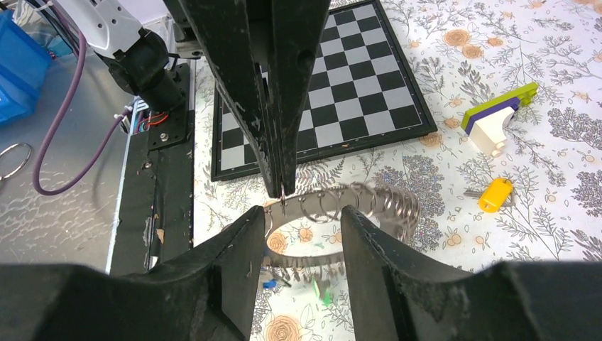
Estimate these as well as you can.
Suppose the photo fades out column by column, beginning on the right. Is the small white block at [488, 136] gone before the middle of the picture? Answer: yes
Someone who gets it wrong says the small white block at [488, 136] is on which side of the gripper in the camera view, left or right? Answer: left
